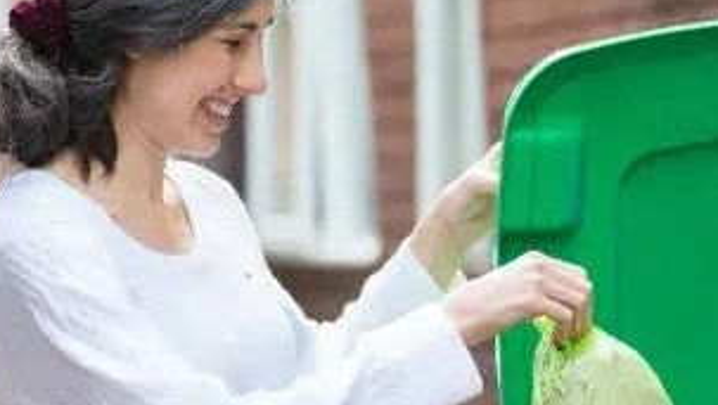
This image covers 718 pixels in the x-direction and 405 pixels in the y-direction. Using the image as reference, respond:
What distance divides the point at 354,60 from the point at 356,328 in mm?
6736

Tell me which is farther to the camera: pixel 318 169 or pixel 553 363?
pixel 318 169

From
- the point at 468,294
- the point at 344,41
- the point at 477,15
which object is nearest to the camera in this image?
the point at 468,294

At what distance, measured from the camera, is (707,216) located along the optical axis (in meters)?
3.43

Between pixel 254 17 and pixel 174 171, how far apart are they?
0.32 m

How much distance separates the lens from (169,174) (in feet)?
11.2

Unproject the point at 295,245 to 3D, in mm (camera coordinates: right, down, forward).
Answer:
(-229, 153, 10672)

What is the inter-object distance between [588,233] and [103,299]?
24.4 inches

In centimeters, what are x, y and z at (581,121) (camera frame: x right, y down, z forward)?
(25, -9, 338)

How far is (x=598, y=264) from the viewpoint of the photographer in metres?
3.39

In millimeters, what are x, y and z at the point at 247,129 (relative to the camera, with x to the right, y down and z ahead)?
(-438, -289, 11768)

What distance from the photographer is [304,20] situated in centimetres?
1051

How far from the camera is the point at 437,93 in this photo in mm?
9080

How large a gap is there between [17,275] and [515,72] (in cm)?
533

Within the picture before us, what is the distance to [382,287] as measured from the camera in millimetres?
3589

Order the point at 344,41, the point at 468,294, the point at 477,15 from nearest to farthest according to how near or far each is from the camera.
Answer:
the point at 468,294 → the point at 477,15 → the point at 344,41

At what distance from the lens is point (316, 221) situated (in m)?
10.7

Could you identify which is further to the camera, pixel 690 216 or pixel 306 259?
pixel 306 259

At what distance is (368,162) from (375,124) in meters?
0.45

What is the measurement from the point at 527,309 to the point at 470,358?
3.1 inches

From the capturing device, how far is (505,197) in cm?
332

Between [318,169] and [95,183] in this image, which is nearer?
[95,183]

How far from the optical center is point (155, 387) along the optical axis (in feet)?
9.87
